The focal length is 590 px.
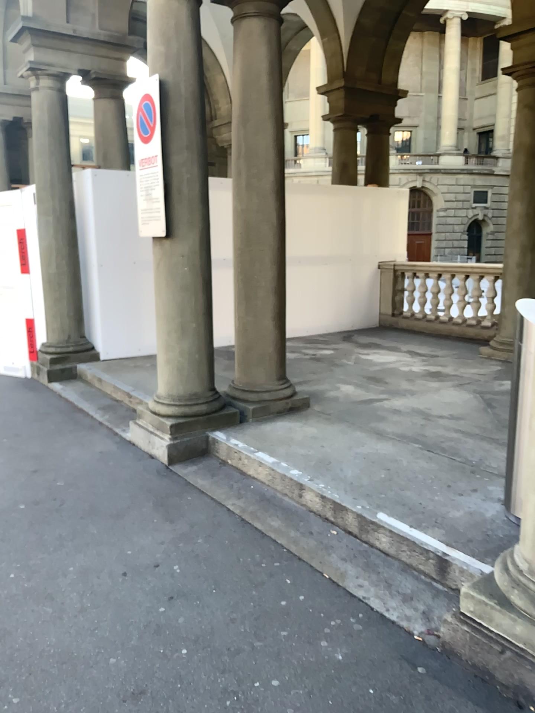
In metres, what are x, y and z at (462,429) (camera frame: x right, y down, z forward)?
(1.38, 0.57, 4.19)

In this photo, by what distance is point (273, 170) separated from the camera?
4.45 metres

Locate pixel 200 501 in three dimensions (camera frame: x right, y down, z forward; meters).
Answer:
(-0.39, 0.90, 3.50)

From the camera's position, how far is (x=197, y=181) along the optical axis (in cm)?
409

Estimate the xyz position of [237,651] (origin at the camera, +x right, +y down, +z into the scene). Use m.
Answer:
(-0.11, 1.14, 2.23)

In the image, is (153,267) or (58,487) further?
(153,267)

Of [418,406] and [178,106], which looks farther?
[418,406]

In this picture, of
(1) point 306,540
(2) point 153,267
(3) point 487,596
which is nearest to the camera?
(3) point 487,596

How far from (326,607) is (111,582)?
0.97 metres

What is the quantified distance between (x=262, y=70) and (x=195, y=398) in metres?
2.44

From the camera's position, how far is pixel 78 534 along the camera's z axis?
3.14 m

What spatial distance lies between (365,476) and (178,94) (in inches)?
108

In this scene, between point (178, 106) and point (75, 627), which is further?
point (178, 106)

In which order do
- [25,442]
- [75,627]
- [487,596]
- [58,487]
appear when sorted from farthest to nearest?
[25,442] → [58,487] → [75,627] → [487,596]

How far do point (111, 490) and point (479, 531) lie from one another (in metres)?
2.16

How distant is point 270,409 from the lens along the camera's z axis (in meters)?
4.65

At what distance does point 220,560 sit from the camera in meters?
2.86

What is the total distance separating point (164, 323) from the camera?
4293 mm

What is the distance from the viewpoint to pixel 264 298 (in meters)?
4.60

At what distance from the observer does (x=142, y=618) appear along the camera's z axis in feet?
7.97

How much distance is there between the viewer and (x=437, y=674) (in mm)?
2082

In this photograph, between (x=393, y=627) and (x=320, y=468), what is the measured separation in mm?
1333

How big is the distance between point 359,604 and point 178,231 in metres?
2.70
